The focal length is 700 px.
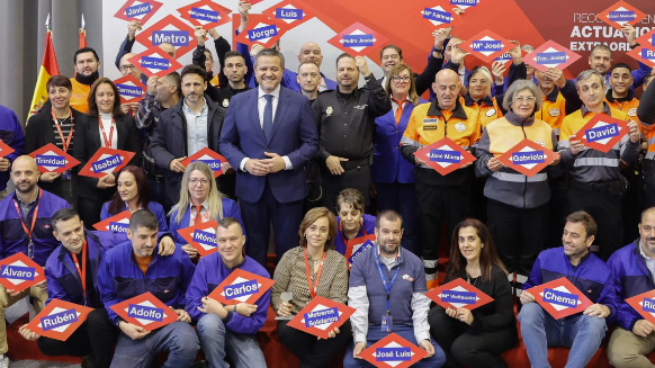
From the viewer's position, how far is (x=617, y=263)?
156 inches

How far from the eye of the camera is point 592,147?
13.6 ft

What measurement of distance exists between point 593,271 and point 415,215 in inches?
52.0

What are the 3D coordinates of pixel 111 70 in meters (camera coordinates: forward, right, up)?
(5.93, -1.81, 0.96)

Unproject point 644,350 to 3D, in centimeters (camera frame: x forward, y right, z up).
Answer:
(385, 174, -91)

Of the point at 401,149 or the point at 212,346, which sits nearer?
the point at 212,346

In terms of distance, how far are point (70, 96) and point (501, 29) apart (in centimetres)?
355

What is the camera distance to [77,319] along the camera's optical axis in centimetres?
388

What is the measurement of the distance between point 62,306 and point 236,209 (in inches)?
45.8

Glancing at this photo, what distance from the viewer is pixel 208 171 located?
437 cm

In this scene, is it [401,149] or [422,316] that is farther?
[401,149]

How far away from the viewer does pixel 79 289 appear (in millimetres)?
4023

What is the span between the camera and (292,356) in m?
4.13

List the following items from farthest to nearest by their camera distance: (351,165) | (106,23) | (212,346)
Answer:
1. (106,23)
2. (351,165)
3. (212,346)

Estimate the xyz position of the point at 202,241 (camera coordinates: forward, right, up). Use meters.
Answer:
(4.19, -0.74, -0.34)

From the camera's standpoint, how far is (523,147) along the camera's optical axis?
164 inches

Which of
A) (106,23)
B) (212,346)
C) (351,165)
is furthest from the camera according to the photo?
(106,23)

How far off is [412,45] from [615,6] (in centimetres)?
165

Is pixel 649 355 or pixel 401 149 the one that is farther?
pixel 401 149

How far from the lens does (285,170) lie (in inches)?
175

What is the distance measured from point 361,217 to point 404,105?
1008 millimetres

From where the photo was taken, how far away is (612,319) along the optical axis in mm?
3928

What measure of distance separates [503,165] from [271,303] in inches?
64.2
